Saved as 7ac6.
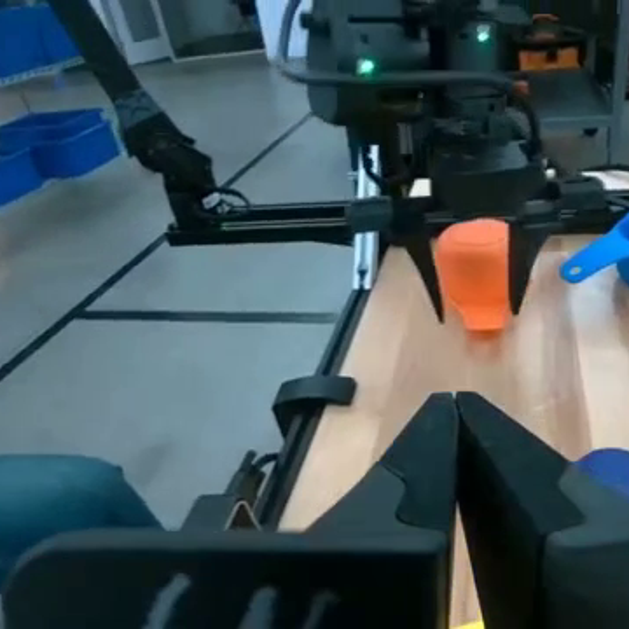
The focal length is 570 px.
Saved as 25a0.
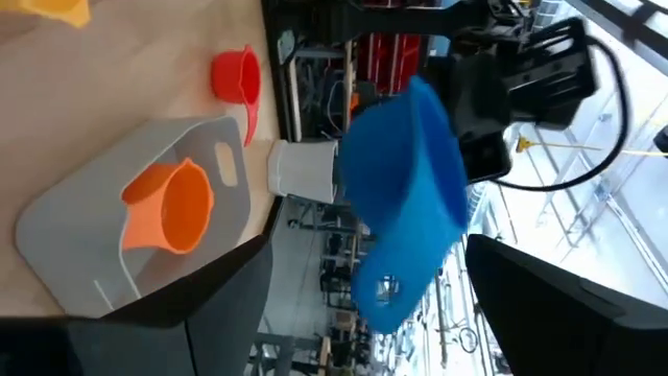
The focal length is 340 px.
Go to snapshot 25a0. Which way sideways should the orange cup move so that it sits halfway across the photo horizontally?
right
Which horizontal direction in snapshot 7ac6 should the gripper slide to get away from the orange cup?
left
